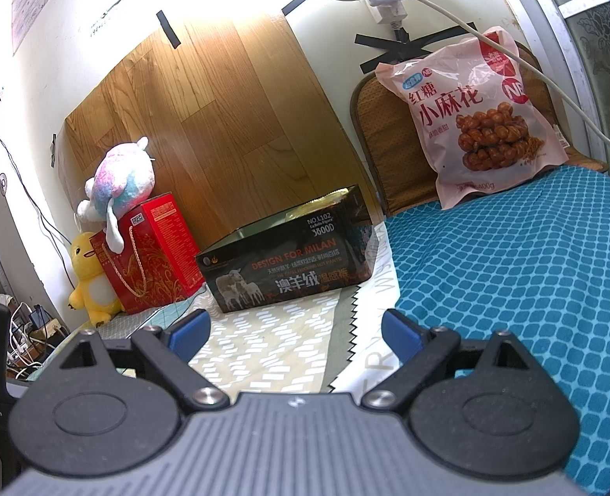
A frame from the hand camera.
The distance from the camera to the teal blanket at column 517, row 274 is 0.17 m.
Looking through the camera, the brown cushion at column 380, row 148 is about 0.42 m away.
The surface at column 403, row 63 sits 0.34 m from the camera.
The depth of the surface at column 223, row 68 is 0.41 m.
